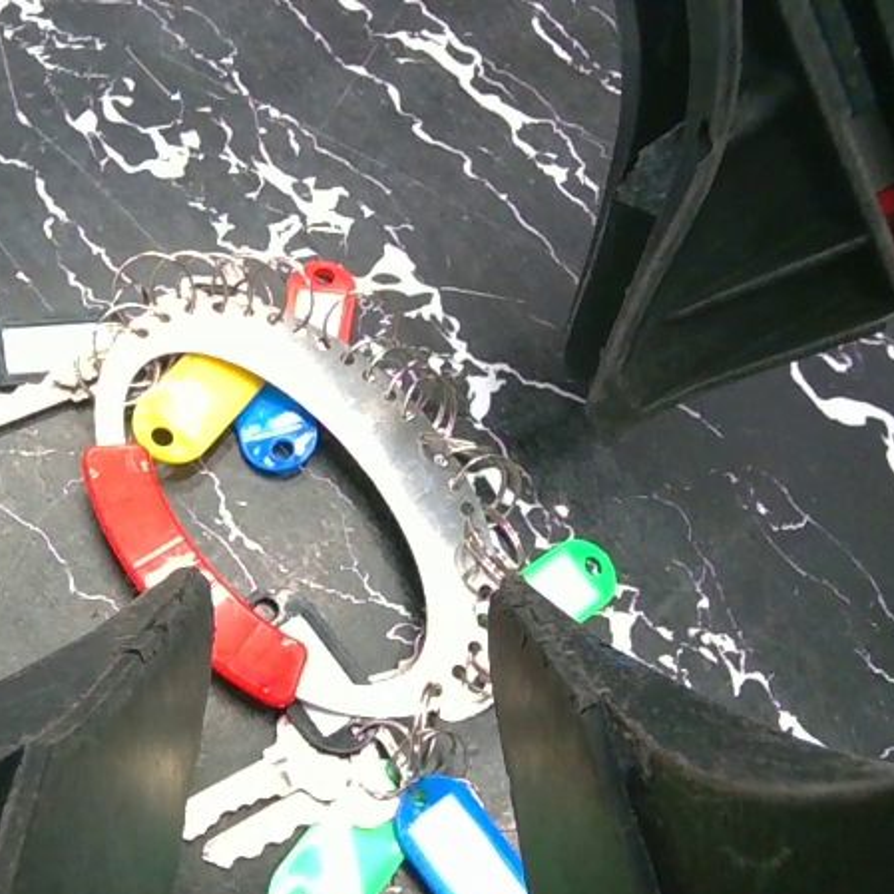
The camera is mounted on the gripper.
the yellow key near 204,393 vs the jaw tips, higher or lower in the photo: Higher.
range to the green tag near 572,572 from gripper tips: 4.8 inches.
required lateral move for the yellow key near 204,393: Left.
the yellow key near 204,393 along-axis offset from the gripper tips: 3.5 inches.
